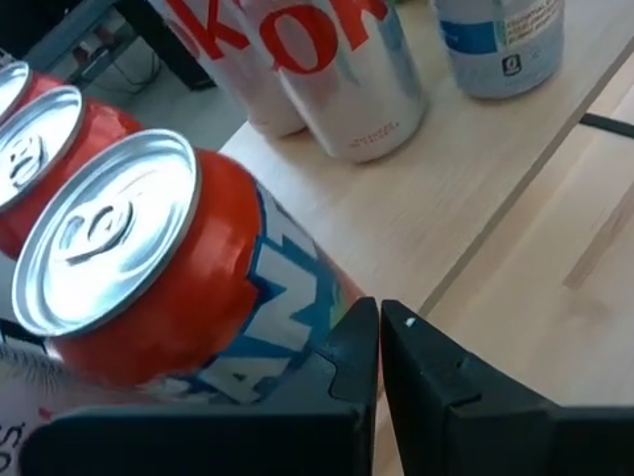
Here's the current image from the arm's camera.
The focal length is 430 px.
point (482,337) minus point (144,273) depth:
219 millimeters
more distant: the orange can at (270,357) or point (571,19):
point (571,19)
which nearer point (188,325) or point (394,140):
point (188,325)
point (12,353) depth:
126 millimeters
